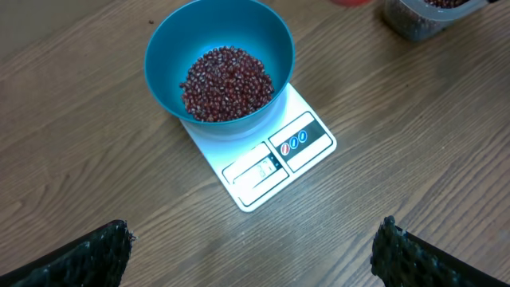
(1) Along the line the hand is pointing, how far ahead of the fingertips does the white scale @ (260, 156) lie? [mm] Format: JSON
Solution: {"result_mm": 220}
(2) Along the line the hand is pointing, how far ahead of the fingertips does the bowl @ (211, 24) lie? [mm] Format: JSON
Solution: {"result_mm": 301}
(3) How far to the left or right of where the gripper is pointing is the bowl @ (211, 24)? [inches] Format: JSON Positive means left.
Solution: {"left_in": 2.3}
